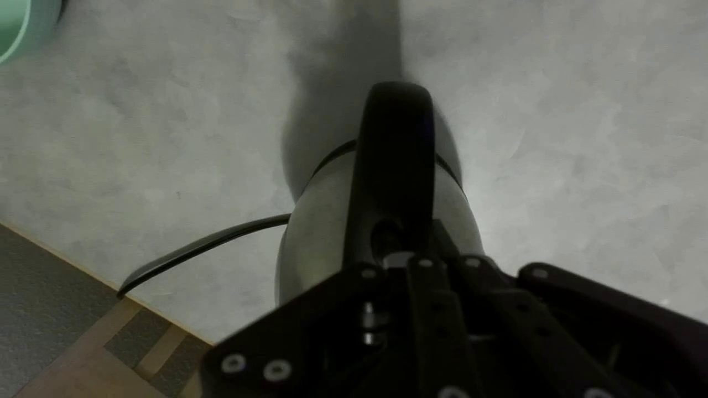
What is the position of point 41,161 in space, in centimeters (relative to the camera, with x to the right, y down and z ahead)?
(-33.4, -4.3, 43.2)

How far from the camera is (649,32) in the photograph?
33.5 centimetres

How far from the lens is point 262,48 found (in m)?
0.368

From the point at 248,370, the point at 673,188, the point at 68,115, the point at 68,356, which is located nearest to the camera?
the point at 248,370

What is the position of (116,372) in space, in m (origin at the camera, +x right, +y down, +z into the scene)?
(-0.268, 0.193, 0.458)

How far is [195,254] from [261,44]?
24.0 centimetres

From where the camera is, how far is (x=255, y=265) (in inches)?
17.91

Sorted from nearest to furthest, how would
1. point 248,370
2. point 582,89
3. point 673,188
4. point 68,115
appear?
point 248,370
point 582,89
point 673,188
point 68,115

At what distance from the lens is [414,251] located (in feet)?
0.490

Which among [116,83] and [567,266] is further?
[567,266]

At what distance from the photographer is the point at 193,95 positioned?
0.390 meters

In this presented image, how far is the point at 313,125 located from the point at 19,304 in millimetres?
445

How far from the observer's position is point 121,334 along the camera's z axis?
0.482m

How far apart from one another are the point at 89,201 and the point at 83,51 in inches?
6.24

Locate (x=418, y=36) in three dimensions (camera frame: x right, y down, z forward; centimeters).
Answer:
(5.5, -14.3, 35.2)

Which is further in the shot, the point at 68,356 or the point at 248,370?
the point at 68,356

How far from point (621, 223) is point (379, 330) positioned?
14.66 inches

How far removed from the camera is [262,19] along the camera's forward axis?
0.359m

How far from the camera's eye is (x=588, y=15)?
33.5cm

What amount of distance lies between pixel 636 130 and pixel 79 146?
21.29 inches

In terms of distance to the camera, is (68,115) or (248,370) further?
(68,115)

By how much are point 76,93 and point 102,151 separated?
0.059m

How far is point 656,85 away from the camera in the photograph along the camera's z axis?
349 mm
